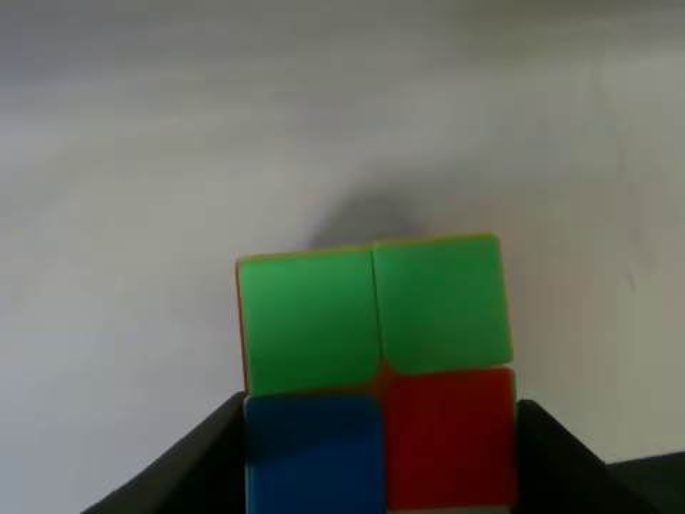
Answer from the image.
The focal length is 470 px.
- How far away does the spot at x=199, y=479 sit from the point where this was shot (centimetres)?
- Approximately 7.5 centimetres.
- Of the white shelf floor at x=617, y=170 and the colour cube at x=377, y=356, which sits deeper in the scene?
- The white shelf floor.
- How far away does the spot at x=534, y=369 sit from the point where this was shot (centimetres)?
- Approximately 14.0 centimetres.
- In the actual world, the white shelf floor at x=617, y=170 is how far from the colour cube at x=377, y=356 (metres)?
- Approximately 0.116 metres.
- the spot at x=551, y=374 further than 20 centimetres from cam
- No.
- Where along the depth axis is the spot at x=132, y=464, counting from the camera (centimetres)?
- Approximately 13.9 centimetres.
